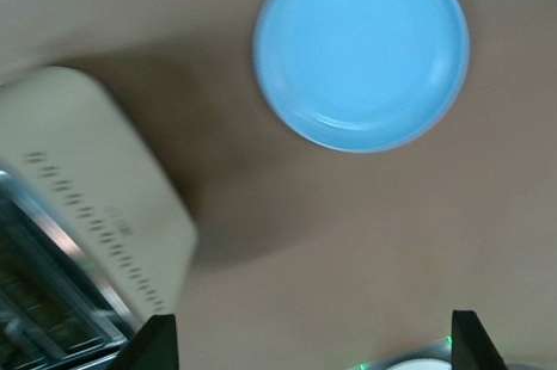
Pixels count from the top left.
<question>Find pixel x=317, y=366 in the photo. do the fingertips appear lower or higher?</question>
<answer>higher</answer>
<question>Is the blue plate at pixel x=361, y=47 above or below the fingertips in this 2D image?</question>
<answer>above</answer>
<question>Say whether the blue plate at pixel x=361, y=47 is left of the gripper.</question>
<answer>no</answer>
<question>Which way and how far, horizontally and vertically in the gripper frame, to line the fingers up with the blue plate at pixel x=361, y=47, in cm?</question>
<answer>2.4cm to the right, 13.3cm up</answer>
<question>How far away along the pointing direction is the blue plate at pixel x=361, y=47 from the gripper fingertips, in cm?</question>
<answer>roughly 29.9cm</answer>
